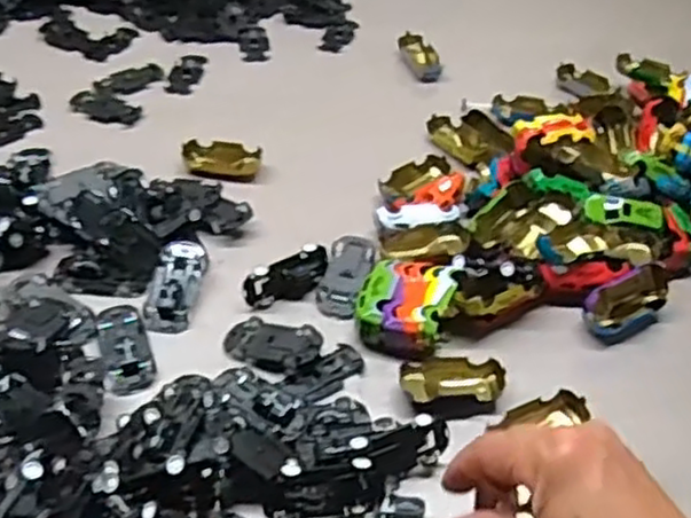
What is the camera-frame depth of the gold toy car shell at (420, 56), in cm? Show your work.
Opposite edges: (402, 34), (438, 80)
Physical span across the view ≈ 5.8 cm
Apparent span = √((438 − 402)² + (80 − 34)²) = 58 px
Focal length ≈ 810 px
Distance = focal length × physical span / apparent span = 810 × 5.8 / 58 = 81.0 cm
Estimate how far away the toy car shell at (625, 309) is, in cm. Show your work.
Opposite edges: (584, 324), (668, 282)
Physical span across the view ≈ 6.4 cm
Apparent span = √((668 − 584)² + (324 − 282)²) = 94 px
Distance = focal length × physical span / apparent span = 810 × 6.4 / 94 = 55.1 cm
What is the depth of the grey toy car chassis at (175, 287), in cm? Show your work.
Opposite edges: (190, 240), (159, 333)
Physical span across the view ≈ 6.7 cm
Apparent span = √((190 − 159)² + (333 − 240)²) = 98 px
Distance = focal length × physical span / apparent span = 810 × 6.7 / 98 = 55.4 cm
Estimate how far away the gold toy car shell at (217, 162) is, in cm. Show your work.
Opposite edges: (181, 155), (261, 165)
Physical span across the view ≈ 6.6 cm
Apparent span = √((261 − 181)² + (165 − 155)²) = 81 px
Distance = focal length × physical span / apparent span = 810 × 6.6 / 81 = 66.0 cm
